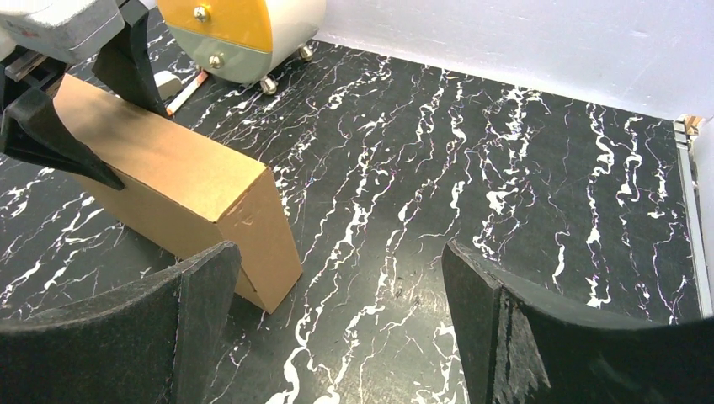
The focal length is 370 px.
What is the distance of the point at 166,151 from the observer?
0.292m

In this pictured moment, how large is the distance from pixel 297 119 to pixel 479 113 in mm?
305

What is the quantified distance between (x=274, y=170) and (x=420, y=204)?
0.702 ft

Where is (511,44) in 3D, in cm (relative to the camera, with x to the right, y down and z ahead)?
(27.1, -28.5, 63.9)

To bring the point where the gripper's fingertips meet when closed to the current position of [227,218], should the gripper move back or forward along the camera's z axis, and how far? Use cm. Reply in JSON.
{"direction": "forward", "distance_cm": 11.8}

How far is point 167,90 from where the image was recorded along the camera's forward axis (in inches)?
24.86

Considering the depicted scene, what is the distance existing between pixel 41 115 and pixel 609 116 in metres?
0.730

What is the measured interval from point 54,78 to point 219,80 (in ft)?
1.488

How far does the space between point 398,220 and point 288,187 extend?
16.0 centimetres

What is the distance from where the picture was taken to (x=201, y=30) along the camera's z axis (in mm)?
581

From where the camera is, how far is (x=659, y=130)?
1.910 feet

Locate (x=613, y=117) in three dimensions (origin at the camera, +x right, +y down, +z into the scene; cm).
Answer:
(42.8, -14.8, 60.5)

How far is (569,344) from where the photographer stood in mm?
63

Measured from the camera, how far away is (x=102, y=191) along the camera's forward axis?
1.230ft

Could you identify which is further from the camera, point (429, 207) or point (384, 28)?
point (384, 28)

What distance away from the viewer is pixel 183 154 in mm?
291

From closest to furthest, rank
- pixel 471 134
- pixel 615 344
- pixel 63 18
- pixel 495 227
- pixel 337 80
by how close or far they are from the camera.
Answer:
pixel 615 344
pixel 63 18
pixel 495 227
pixel 471 134
pixel 337 80

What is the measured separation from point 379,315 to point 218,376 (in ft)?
0.566

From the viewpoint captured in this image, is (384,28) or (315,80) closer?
(315,80)

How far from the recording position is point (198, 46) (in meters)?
0.610

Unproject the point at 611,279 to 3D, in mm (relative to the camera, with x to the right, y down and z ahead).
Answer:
(296, 85, 421)

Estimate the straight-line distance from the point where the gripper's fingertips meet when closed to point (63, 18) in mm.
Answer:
172

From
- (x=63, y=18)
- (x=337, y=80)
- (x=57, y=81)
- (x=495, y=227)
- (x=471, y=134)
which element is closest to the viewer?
(x=63, y=18)

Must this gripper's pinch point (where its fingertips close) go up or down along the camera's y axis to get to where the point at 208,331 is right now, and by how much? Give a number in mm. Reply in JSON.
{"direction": "down", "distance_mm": 23}

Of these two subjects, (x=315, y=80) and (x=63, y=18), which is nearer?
(x=63, y=18)

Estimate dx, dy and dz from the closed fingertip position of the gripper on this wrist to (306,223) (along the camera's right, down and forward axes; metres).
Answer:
(-0.058, 0.005, 0.322)

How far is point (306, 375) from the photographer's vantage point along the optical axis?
0.357 meters
